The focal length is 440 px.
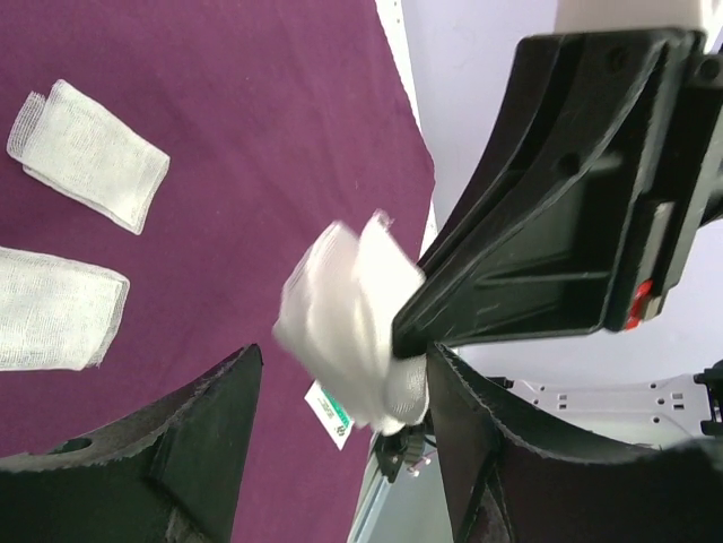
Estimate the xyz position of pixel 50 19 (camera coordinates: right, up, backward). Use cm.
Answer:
(-14.6, 11.7, -20.0)

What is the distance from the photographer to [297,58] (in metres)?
0.376

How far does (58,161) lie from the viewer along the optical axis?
0.203m

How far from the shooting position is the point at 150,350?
249mm

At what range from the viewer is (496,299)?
158 mm

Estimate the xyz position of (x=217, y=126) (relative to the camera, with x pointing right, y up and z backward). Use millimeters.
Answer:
(-102, 100, -294)

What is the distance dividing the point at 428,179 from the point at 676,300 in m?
0.419

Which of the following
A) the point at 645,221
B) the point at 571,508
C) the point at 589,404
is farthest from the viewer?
the point at 589,404

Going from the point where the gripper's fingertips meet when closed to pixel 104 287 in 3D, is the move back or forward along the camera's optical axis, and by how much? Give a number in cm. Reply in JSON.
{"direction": "forward", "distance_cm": 7.6}

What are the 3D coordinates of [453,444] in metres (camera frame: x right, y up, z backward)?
(0.021, -0.042, -0.108)

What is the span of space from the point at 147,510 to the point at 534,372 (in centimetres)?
87.1

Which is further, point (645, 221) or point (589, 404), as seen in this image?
point (589, 404)

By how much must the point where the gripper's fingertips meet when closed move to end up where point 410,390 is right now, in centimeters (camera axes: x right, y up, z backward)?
(2.3, -1.6, -0.6)

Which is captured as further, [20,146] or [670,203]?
[20,146]

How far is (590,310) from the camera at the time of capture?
0.539 ft

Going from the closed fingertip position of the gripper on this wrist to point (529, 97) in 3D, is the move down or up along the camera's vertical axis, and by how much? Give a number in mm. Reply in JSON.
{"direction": "up", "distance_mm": 87}

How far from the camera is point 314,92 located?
0.400 meters

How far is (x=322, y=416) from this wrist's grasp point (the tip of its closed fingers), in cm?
28.8

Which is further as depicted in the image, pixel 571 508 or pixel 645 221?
pixel 645 221

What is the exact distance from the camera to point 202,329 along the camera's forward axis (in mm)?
283

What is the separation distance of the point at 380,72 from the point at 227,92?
274mm

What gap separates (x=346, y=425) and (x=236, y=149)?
0.289m

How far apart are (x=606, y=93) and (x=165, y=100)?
0.767 ft

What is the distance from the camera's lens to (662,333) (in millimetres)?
700

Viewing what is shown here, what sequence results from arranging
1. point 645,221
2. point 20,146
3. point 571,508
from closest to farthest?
point 571,508 → point 645,221 → point 20,146

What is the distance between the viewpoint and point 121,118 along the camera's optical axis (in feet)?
0.762
